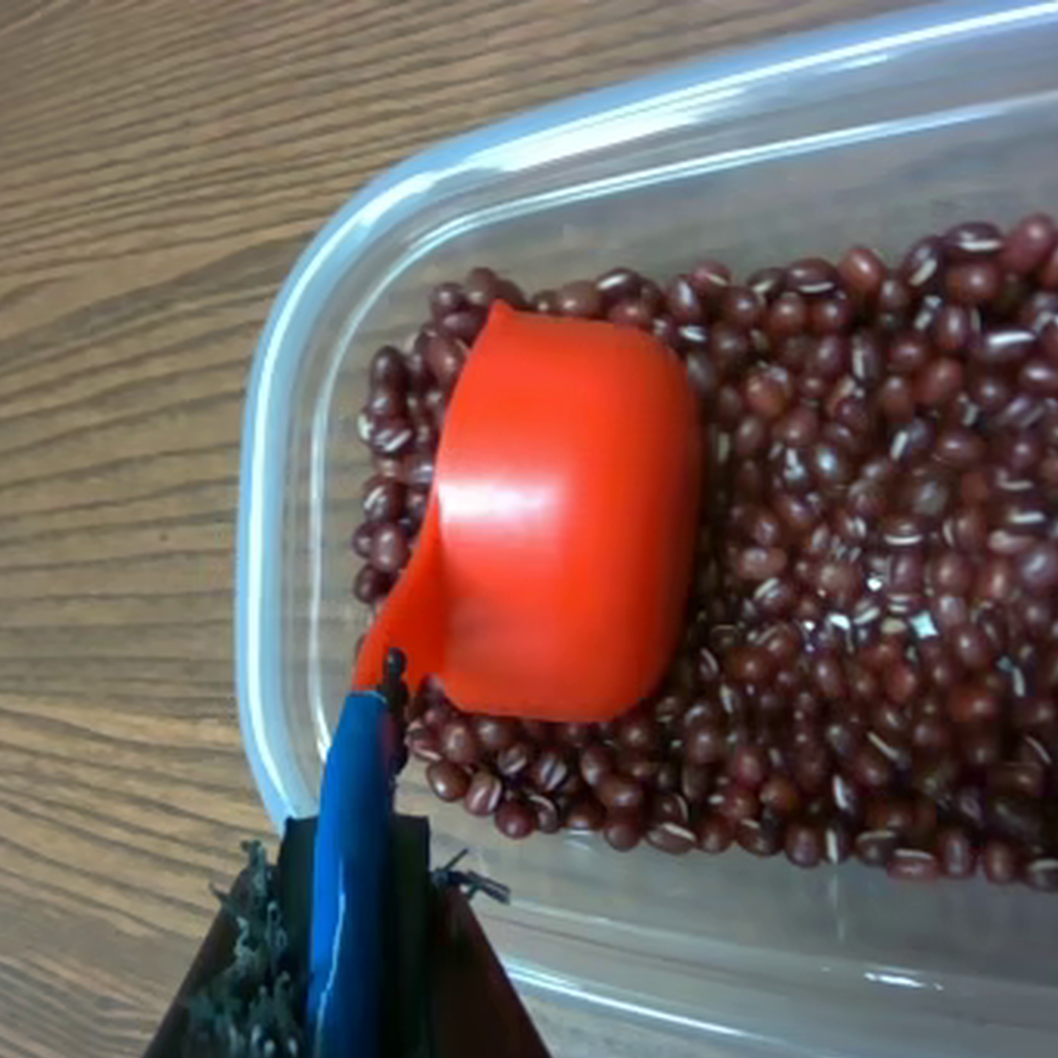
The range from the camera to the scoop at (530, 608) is 0.133 metres.
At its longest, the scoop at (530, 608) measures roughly 0.057 metres.
